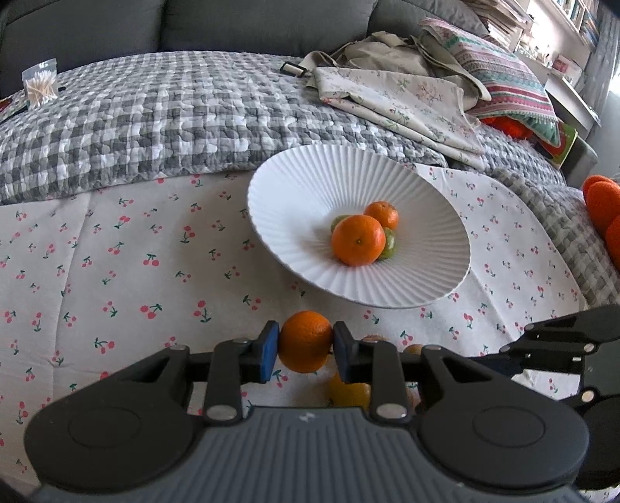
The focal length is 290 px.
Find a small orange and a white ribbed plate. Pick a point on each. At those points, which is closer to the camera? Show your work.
Small orange: at (358, 240), depth: about 21.6 cm
White ribbed plate: at (302, 187), depth: about 28.3 cm
Depths: 21.6 < 28.3
Answer: small orange
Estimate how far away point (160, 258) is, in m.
0.223
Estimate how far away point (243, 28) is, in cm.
54.6
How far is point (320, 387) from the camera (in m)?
0.181
